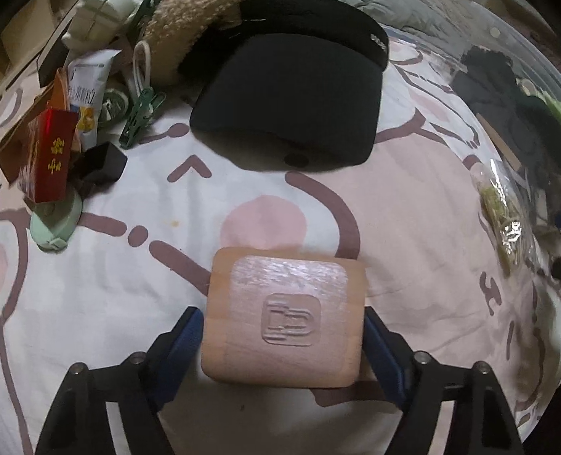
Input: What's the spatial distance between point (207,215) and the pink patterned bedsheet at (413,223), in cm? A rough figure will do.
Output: roughly 13 cm
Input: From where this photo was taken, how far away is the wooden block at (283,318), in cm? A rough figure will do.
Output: About 9 cm.
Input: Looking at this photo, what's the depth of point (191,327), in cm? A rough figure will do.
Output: The camera is 9 cm from point (191,327).
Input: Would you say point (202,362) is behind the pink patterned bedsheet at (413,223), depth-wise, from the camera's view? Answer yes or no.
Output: No
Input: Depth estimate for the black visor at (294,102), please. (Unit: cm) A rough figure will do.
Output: It's about 13 cm away.
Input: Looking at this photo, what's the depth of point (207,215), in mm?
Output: 122 mm from the camera.
